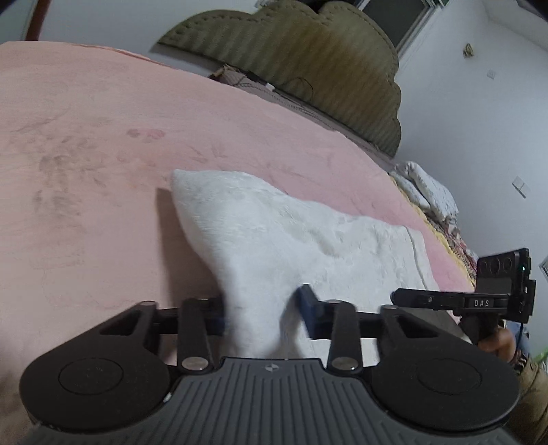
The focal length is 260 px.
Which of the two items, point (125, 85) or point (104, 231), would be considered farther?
point (125, 85)

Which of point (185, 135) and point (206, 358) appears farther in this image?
point (185, 135)

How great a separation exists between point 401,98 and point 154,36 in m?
1.86

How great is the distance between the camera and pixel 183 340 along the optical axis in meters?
0.07

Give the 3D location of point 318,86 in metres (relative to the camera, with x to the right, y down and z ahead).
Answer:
(0.300, -0.925, 1.460)

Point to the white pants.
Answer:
(291, 239)

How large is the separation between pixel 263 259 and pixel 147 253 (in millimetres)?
70

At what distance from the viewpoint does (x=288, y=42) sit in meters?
1.20

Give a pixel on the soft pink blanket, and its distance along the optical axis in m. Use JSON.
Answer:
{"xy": [103, 153], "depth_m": 0.181}

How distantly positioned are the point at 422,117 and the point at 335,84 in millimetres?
1089

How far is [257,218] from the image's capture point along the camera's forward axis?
16.2 centimetres

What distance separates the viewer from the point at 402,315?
84mm

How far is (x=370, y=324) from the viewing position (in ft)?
0.30

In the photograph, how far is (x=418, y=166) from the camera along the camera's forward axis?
40.97 inches

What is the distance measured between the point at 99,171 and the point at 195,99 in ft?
0.99

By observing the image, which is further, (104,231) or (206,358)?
(104,231)

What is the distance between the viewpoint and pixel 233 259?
5.17 inches

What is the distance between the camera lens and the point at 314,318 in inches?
4.17

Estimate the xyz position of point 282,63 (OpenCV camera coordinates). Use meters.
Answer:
(0.065, -0.984, 1.292)
